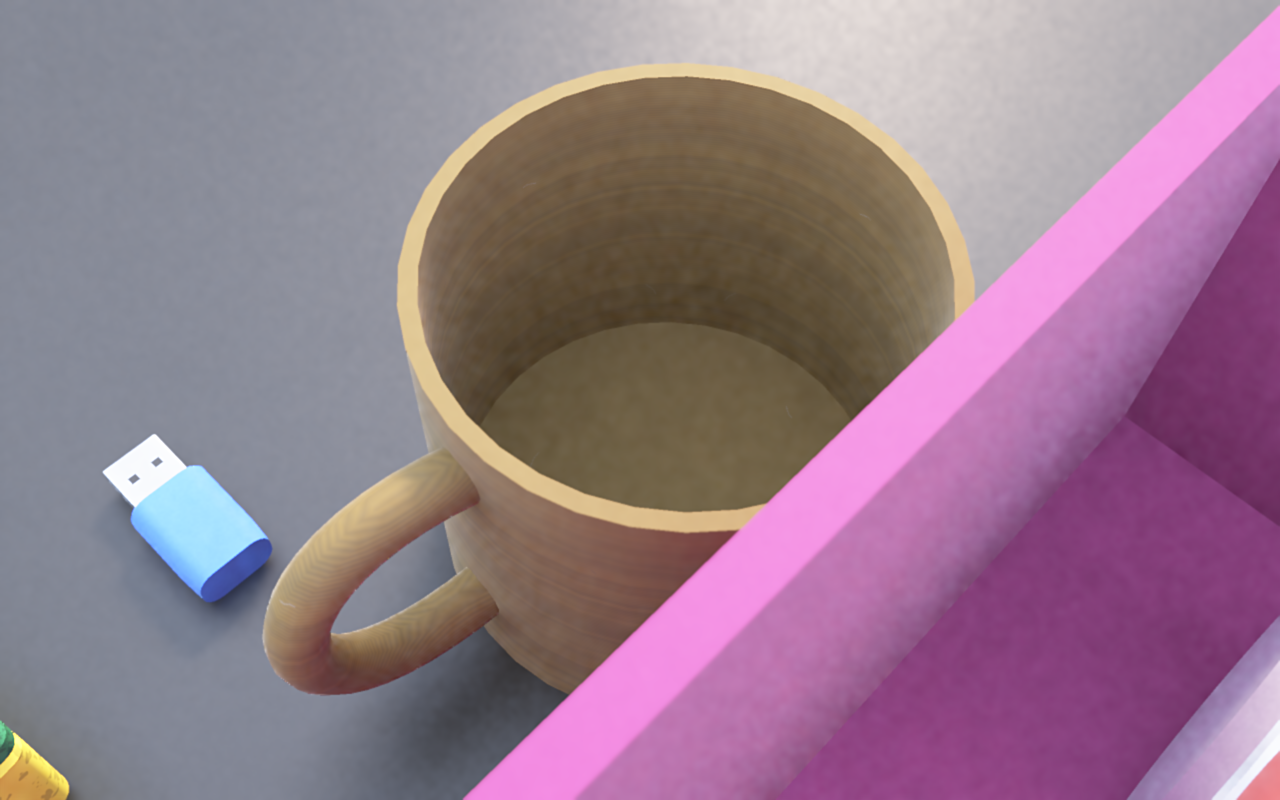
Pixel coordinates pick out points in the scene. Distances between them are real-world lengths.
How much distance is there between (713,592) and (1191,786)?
8.7 centimetres

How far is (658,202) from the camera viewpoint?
0.862 feet

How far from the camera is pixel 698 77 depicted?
0.235m

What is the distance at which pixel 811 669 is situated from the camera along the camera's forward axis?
0.186 meters

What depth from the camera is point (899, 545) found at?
177mm

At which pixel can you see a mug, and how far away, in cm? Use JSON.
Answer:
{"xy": [623, 359], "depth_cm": 29.1}

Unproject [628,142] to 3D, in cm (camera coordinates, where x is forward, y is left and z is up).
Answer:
(24.8, 0.2, 4.5)

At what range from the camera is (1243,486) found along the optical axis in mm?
275

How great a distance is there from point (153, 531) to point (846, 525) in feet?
0.536

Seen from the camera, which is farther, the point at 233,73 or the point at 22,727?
the point at 233,73

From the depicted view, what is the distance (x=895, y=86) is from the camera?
338 mm

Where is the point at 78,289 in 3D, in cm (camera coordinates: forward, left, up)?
(30.3, 12.0, 2.4)

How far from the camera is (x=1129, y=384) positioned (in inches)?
10.20

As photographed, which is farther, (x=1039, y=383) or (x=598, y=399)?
(x=598, y=399)

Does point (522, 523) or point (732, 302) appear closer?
point (522, 523)

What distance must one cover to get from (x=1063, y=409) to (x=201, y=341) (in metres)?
0.177

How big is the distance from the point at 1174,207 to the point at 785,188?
0.088m

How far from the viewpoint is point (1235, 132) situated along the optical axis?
174 millimetres
